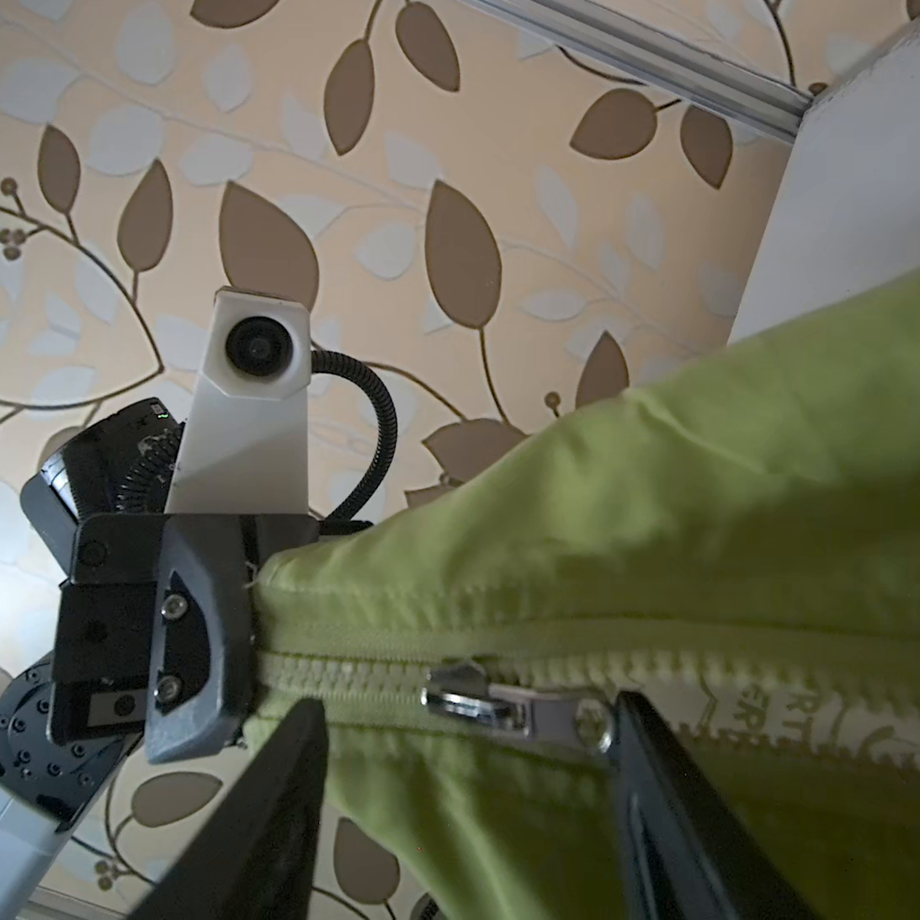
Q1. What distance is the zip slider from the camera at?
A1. Close to 0.097 m.

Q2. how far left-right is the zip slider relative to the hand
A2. Estimate: 0.016 m to the right.

